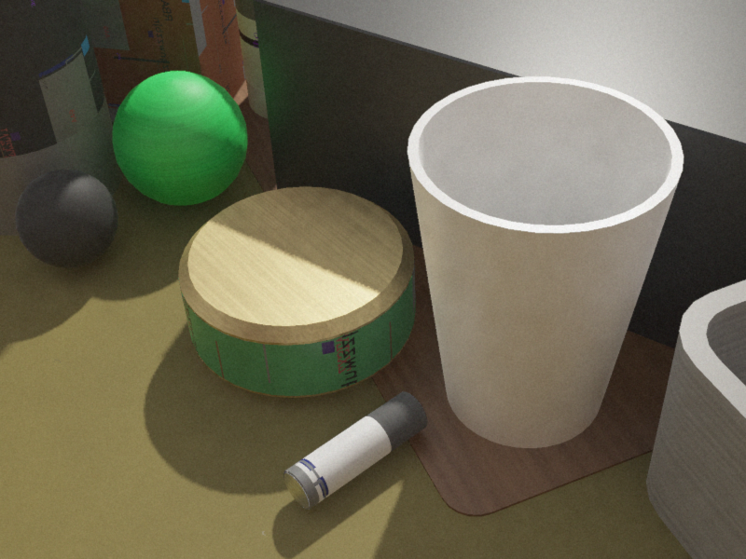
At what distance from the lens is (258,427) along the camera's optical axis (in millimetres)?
356

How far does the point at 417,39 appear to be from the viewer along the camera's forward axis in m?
0.364

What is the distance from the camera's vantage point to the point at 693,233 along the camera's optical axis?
13.32 inches

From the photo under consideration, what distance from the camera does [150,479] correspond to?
0.341m

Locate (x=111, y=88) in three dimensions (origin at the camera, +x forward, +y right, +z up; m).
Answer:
(0.489, -0.124, 0.090)

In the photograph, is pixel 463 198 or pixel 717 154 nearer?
pixel 717 154

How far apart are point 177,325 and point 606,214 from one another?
0.548 ft

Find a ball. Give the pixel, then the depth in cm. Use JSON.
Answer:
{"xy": [180, 138], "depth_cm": 41.2}

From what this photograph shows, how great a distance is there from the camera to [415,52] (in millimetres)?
362

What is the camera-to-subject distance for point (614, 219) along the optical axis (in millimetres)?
269

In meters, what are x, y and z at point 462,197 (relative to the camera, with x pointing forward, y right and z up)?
(0.337, 0.029, 0.027)

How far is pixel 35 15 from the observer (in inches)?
15.25

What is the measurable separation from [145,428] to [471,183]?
14.0 cm

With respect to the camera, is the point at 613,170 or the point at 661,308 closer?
the point at 613,170

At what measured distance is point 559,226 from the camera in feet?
0.879

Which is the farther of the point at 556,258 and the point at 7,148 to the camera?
the point at 7,148

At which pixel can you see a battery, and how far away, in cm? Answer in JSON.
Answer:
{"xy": [354, 450], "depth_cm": 32.8}

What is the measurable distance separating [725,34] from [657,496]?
16.1 centimetres

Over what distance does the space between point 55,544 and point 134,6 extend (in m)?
0.243
